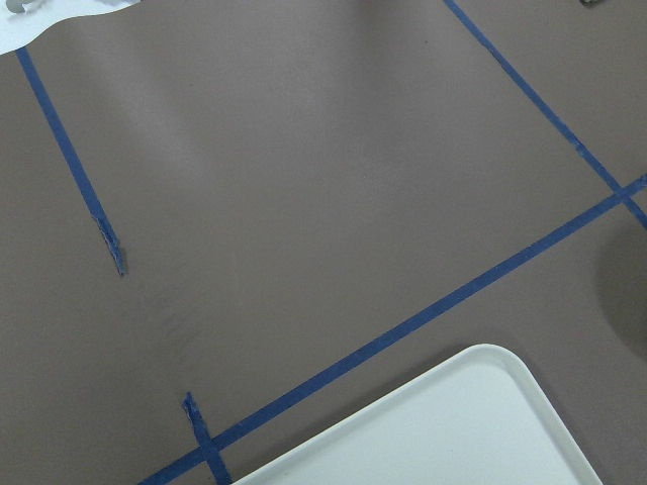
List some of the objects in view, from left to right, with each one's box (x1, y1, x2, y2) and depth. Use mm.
blue tape: [140, 175, 647, 485], 350 mm
blue tape: [183, 392, 233, 485], 324 mm
white plastic tray: [237, 345, 602, 485], 341 mm

